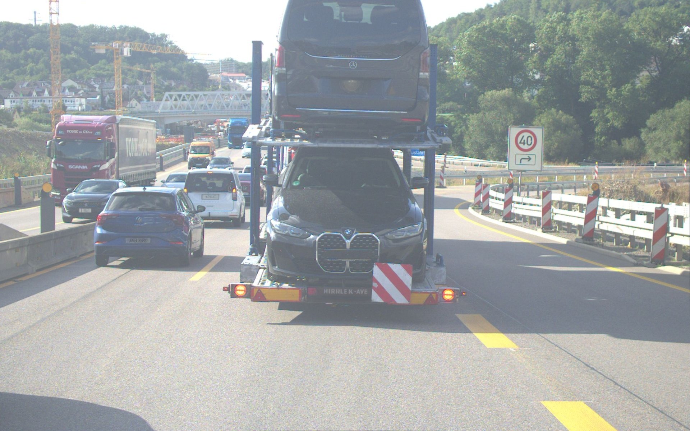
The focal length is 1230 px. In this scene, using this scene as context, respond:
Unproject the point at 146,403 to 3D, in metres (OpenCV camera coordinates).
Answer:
(-1.40, 1.36, 8.78)

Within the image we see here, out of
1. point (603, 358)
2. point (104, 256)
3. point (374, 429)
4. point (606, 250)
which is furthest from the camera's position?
point (606, 250)

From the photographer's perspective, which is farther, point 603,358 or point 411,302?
point 411,302

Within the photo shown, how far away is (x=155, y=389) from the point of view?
9371 mm

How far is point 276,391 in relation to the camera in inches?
368

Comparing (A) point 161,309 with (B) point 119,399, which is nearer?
(B) point 119,399

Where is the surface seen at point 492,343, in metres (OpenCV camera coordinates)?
(1.48, 1.31, 12.20)

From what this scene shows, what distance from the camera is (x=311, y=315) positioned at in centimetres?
1379

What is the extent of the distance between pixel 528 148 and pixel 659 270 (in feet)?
71.7

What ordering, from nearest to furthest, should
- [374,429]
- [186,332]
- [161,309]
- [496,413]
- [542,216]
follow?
1. [374,429]
2. [496,413]
3. [186,332]
4. [161,309]
5. [542,216]

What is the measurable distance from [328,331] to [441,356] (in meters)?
2.13

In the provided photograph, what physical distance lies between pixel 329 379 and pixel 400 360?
3.93ft

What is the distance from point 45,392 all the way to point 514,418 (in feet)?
11.3

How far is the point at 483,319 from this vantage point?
14.4m

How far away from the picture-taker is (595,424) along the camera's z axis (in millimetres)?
8193

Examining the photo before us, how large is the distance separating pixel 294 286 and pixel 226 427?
5.77 meters

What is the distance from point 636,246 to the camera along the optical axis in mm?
29023

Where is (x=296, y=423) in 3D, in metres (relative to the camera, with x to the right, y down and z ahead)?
(-0.30, 1.38, 8.07)

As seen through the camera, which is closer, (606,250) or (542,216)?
(606,250)

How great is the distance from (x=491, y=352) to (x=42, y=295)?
25.2ft

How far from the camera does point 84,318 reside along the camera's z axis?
14.2 metres

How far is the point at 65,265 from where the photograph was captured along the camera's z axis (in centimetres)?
2213

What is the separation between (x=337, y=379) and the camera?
9.87 m
